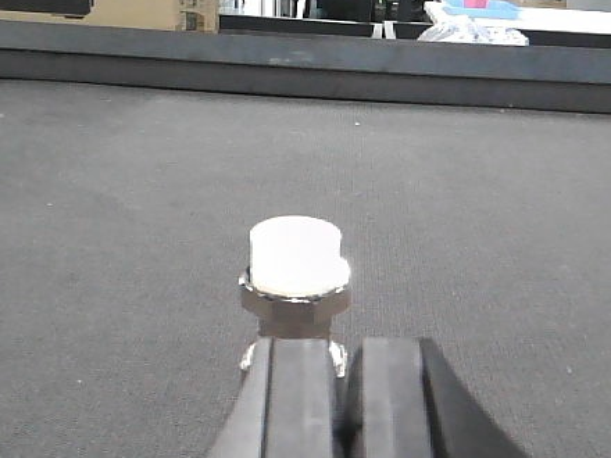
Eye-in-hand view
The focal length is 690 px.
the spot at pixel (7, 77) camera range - 966 millimetres.
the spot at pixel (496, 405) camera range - 345 millimetres.
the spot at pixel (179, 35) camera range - 914 millimetres.
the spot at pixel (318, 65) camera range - 916 millimetres.
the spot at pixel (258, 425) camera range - 92 millimetres.
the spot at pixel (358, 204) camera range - 585 millimetres.
